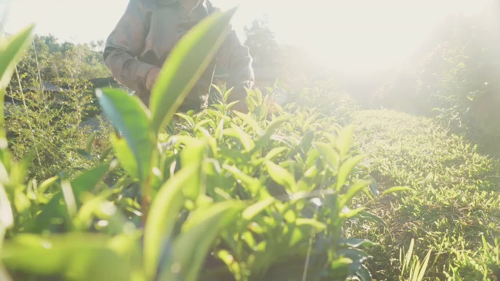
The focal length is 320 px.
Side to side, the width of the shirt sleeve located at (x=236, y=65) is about 0.5 ft.
